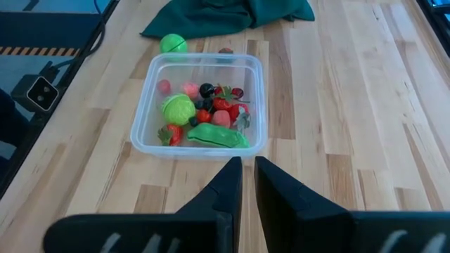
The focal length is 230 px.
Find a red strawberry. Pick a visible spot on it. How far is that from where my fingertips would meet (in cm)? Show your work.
Where the fingertips would meet: pixel (250, 167), depth ~ 10.9 cm
Red strawberry: pixel (171, 132), depth ~ 33.4 cm
Forward = object depth - fingertip depth = 33.4 - 10.9 = 22.5 cm
Right of the fingertips ~ -9.4 cm
Down from the fingertips ~ -1.2 cm
Total distance = sqrt(forward**2 + right**2 + down**2) = sqrt(22.5**2 + (-9.4)**2 + (-1.2)**2) = 24.4 cm
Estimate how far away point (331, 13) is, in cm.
52.4
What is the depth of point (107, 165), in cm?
33.2
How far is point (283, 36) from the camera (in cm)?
47.9
